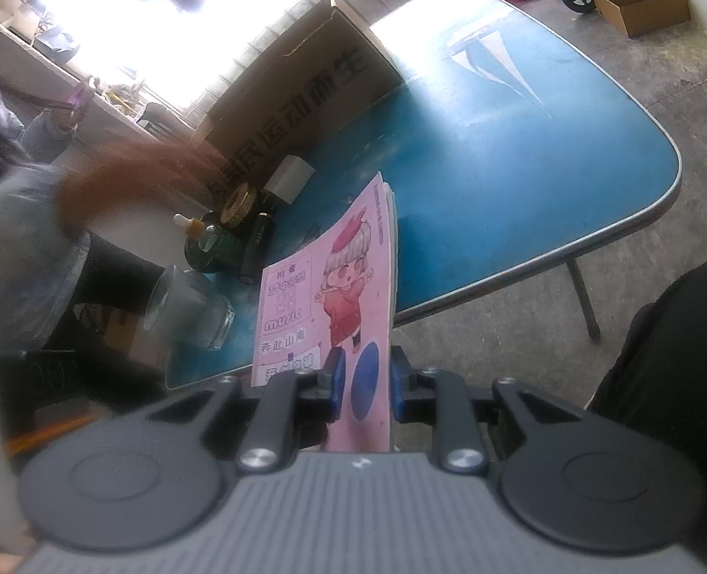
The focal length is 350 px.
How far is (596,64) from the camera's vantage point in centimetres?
17.4

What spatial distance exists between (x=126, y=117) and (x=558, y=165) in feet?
4.58

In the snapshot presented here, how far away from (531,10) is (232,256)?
63.78 inches

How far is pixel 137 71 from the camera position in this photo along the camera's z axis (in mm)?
1846

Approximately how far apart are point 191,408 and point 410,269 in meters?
0.17

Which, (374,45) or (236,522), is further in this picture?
(374,45)

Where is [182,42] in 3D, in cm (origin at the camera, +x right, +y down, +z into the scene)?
(-115.0, -159.9, 169.1)

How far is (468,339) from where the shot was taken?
2.311ft

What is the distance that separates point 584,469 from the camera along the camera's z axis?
4.6 cm

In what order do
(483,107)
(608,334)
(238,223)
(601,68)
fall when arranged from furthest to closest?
(608,334), (238,223), (483,107), (601,68)

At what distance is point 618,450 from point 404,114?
330 millimetres

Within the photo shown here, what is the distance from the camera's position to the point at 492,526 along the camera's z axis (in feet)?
0.13

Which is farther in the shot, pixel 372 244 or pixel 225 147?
pixel 225 147

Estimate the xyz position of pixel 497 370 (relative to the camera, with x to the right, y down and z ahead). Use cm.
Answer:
(28.0, 16.5, 63.1)

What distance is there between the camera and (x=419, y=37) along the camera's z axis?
1.245 ft

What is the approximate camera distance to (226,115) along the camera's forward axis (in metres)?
0.35

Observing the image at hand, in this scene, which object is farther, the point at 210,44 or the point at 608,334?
the point at 210,44

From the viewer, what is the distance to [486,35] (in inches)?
11.00

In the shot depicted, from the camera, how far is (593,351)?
1.666ft

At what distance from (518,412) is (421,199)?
0.20 meters

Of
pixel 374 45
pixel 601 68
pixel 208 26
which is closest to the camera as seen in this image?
pixel 601 68

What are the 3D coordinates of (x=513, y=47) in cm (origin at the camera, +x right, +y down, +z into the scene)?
(14.8, -22.3, 24.4)

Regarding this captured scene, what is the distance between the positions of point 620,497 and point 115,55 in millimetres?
2986
